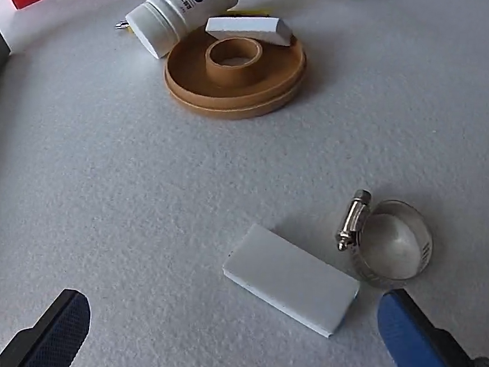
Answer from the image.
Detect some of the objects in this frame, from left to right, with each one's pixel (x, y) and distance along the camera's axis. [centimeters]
brown round plastic tray: [239, 78], 18.4 cm
small white plastic part: [272, 30], 17.7 cm
white rectangular block: [307, 289], 12.2 cm
metal hose clamp: [412, 250], 13.5 cm

